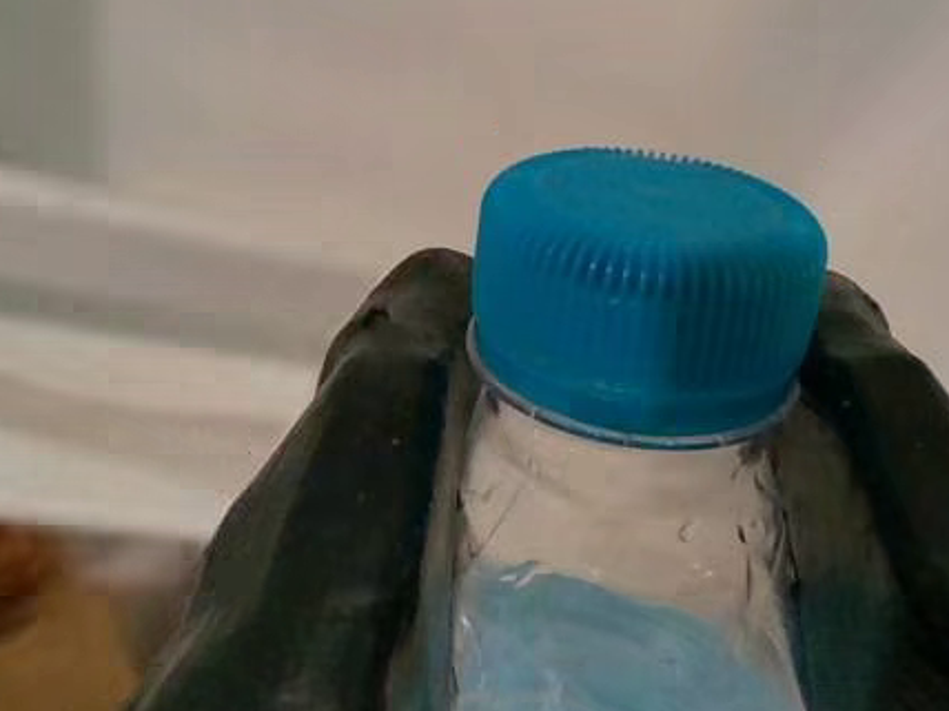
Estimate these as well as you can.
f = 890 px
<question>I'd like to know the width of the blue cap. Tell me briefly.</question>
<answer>Just about 2.8 cm.</answer>
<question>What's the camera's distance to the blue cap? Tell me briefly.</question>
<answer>Around 6.4 cm.</answer>
